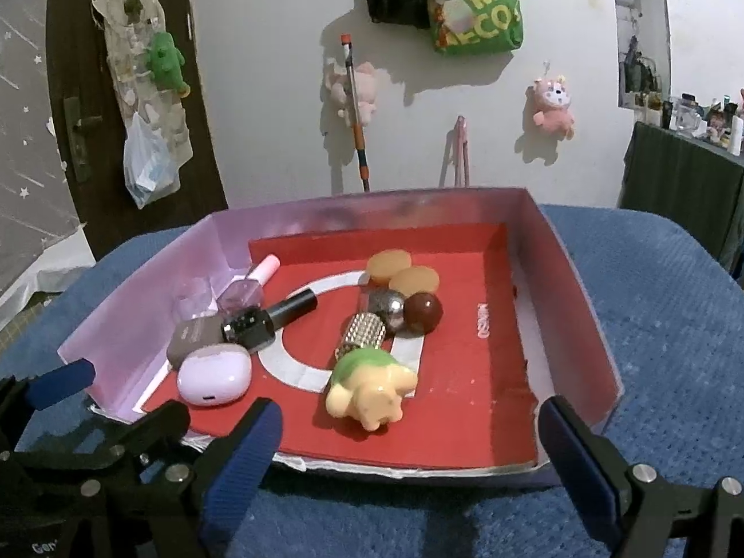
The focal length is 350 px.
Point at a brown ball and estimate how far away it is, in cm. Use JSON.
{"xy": [422, 308], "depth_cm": 22.9}
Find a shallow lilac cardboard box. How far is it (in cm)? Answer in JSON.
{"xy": [123, 337], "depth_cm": 21.2}
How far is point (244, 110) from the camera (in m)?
1.194
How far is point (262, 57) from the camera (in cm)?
106.0
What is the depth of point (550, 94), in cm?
105.4
